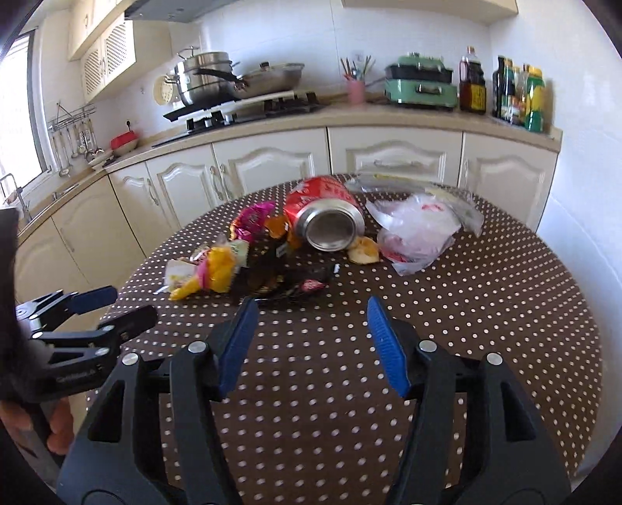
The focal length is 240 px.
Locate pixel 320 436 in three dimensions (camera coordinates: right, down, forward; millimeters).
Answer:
(4, 119, 108)

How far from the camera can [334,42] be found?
0.864 meters

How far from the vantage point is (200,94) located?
2.802 feet

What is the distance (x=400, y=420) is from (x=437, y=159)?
685mm

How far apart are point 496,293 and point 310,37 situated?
4.154 feet

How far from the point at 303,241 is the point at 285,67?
83.9 centimetres

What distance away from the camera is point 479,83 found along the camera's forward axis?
1.988ft

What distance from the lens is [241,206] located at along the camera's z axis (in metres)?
0.372

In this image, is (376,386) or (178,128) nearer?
(376,386)

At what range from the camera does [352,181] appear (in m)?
0.315

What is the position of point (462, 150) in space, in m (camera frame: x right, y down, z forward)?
(0.436, -0.262, 0.571)

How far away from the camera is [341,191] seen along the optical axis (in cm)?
27.3

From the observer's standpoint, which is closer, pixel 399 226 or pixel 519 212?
pixel 399 226

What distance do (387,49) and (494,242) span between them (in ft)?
3.579

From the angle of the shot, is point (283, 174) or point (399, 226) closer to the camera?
point (399, 226)

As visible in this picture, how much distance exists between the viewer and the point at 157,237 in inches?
44.49

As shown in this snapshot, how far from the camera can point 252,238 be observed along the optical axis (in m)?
0.264
